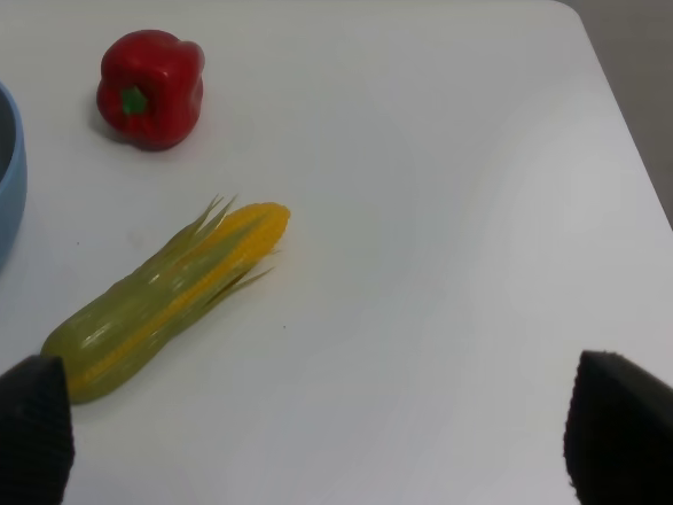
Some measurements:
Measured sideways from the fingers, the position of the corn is 3.2 inches left.
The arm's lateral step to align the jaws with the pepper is 4.0 inches left.
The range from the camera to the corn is 16.2 inches.
